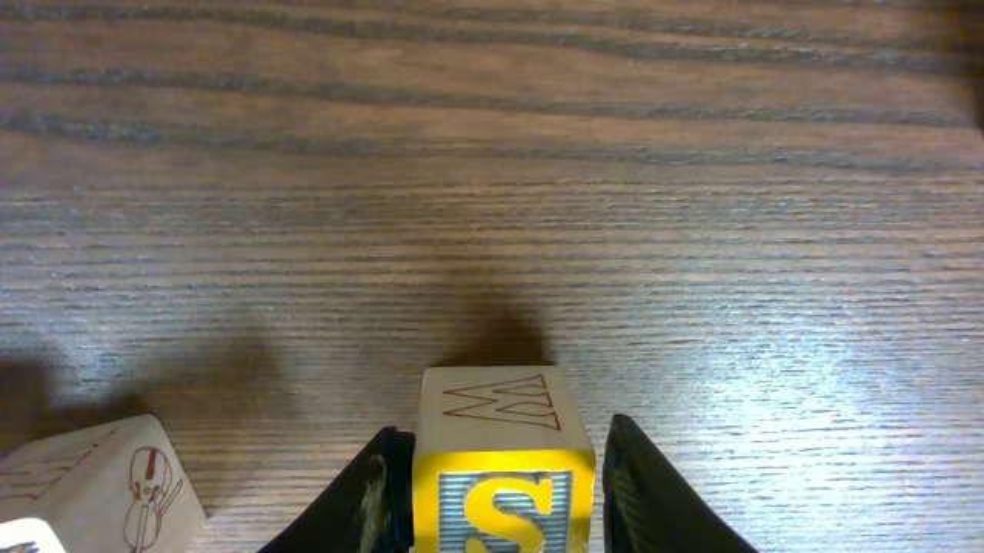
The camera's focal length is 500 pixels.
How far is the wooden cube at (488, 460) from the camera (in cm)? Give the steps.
Actual size ≈ 3.0 cm
Edges: (414, 460), (594, 460)
Size in pixels = 594 - 414 = 180 px
Depth = focal length × actual size / size in pixels = 500 × 3.0 / 180 = 8.3 cm
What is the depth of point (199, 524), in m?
0.11
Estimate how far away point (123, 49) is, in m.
0.09
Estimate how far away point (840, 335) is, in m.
0.11
